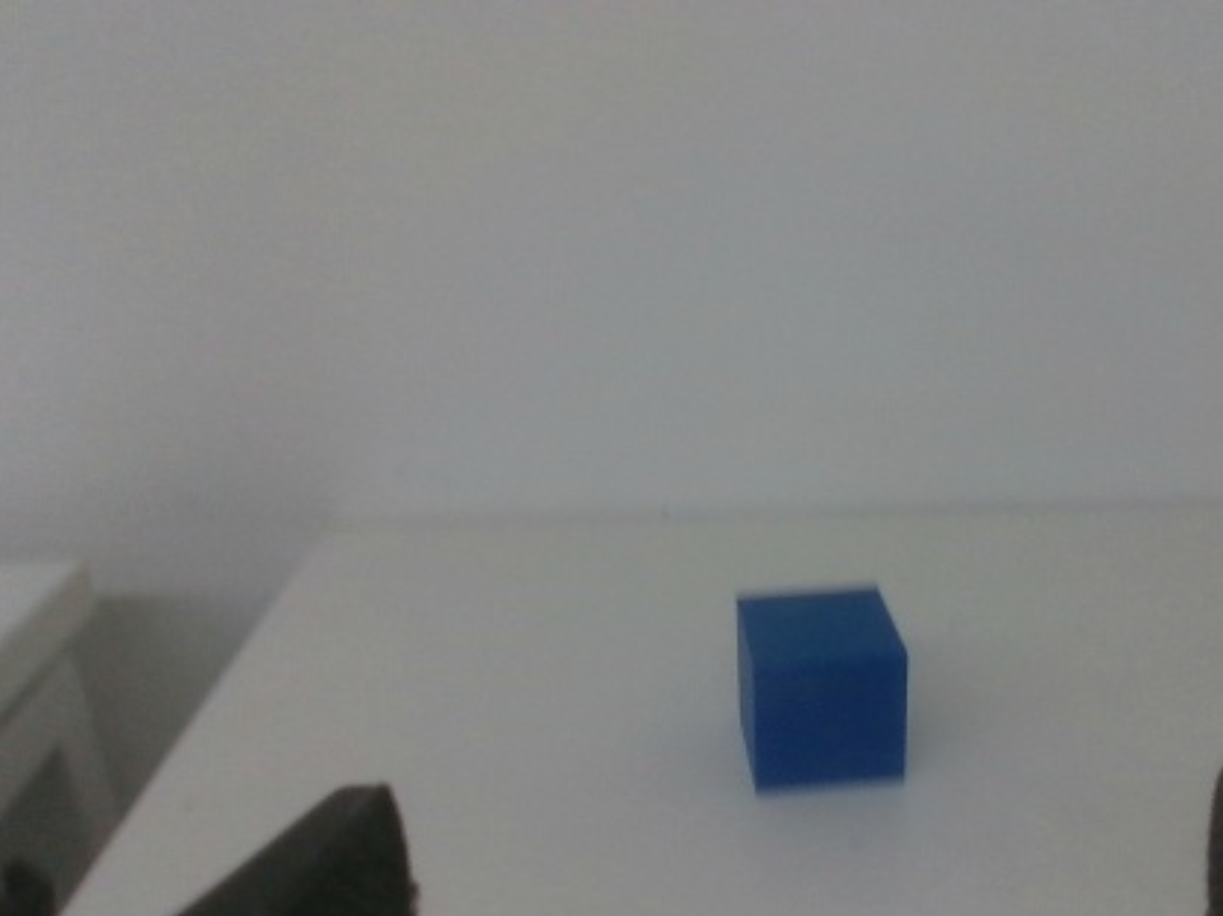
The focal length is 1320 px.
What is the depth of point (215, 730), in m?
0.505
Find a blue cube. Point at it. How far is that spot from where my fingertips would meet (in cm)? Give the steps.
Where the fingertips would meet: at (821, 872), depth ≈ 11.9 cm
Blue cube: at (820, 642), depth ≈ 44.9 cm
Forward = object depth - fingertip depth = 44.9 - 11.9 = 33.0 cm
Right of the fingertips ≈ 1.1 cm
Down from the fingertips ≈ 0.8 cm
Distance = √(forward² + right² + down²) = √(33.0² + 1.1² + 0.8²) = 33.0 cm
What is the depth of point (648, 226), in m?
0.605
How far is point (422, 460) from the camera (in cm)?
65.3
